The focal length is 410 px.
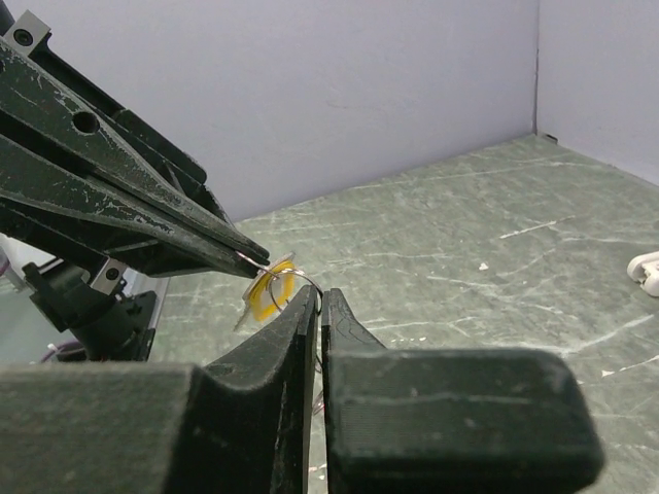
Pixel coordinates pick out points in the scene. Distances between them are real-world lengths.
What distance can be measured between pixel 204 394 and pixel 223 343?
0.492 m

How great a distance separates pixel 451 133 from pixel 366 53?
0.752 feet

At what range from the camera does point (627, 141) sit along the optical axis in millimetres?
602

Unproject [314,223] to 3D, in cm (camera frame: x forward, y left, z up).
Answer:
(68.8, 3.8, 3.4)

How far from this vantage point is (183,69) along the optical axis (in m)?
0.637

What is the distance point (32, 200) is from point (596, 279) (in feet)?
1.626

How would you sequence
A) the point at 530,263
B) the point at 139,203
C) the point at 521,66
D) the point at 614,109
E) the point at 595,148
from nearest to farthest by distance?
the point at 139,203, the point at 530,263, the point at 614,109, the point at 595,148, the point at 521,66

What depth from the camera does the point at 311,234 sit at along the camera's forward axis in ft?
2.179

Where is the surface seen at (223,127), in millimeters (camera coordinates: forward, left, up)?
(693, 194, 201)

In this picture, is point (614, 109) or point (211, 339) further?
point (614, 109)

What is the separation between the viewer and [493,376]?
1.29 inches

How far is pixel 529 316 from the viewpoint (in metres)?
0.420

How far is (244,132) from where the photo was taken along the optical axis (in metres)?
0.704

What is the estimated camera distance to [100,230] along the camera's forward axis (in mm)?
174

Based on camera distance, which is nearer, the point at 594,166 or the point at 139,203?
the point at 139,203

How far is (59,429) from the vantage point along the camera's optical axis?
3.1 cm

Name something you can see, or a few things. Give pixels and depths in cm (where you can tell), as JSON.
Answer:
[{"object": "thin grey metal wire keyring", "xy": [299, 274]}, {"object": "tiny brass-yellow metal key", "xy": [271, 290], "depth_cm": 15.2}]

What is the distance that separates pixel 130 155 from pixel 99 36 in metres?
0.593
